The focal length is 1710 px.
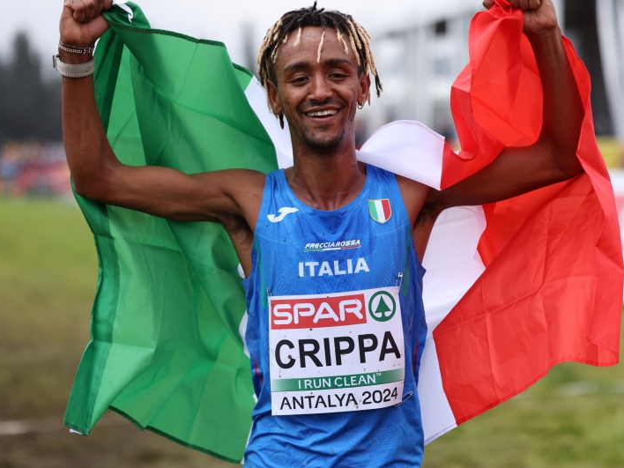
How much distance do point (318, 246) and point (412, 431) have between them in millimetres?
681

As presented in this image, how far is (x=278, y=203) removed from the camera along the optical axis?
550cm

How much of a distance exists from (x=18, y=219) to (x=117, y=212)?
1133 inches

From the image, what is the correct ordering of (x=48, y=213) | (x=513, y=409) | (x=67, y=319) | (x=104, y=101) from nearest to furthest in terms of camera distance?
1. (x=104, y=101)
2. (x=513, y=409)
3. (x=67, y=319)
4. (x=48, y=213)

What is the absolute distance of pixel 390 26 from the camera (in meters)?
45.5

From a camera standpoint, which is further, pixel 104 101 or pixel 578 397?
pixel 578 397

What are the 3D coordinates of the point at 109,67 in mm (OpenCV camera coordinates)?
(-731, -602, 6201)

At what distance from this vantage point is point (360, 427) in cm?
525

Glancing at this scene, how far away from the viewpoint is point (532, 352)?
6.26 m

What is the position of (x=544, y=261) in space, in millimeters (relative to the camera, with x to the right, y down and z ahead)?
(865, 102, 6384)

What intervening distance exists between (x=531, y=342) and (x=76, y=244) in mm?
25682

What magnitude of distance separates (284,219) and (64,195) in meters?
32.6

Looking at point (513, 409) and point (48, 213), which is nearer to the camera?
point (513, 409)

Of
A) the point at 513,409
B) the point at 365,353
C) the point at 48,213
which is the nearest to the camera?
the point at 365,353

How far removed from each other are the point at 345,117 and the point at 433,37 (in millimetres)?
36684

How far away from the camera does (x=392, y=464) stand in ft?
17.2

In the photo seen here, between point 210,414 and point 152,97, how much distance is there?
4.14 ft

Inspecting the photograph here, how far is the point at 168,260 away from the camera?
6500 millimetres

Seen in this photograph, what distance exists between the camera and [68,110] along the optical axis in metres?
5.44

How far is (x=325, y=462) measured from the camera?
16.7ft

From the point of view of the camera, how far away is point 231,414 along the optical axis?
6.77 metres

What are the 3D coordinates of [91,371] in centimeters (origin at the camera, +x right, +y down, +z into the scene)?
(-78, 48, 604)

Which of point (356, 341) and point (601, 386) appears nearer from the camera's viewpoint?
point (356, 341)
